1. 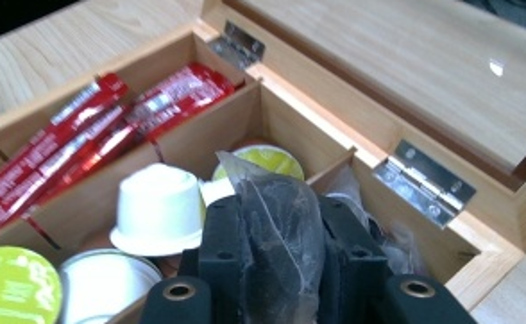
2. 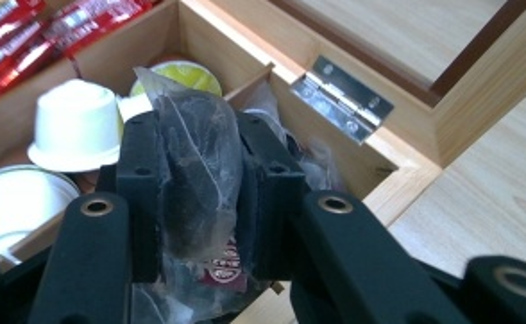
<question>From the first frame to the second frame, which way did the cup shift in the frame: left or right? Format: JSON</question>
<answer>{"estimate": "left"}</answer>
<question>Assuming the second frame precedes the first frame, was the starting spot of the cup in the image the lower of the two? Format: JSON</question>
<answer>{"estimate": "no"}</answer>
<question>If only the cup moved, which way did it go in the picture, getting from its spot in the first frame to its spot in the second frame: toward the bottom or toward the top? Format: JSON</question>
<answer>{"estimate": "toward the top"}</answer>
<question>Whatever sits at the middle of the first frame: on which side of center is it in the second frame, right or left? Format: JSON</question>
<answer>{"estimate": "left"}</answer>
